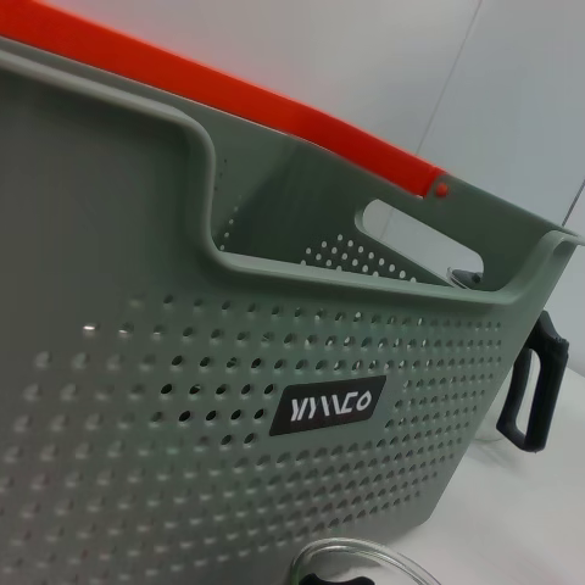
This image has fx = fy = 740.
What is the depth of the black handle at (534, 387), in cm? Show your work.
Actual span ≈ 10.0 cm
Opposite edges: (518, 446), (553, 324)
Apparent span = √((553 - 518)² + (446 - 324)²) = 127 px
Depth = focal length × actual span / apparent span = 740 × 10.0 / 127 = 58.3 cm
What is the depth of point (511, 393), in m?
0.592
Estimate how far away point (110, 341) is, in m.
0.214
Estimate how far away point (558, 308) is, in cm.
99.9
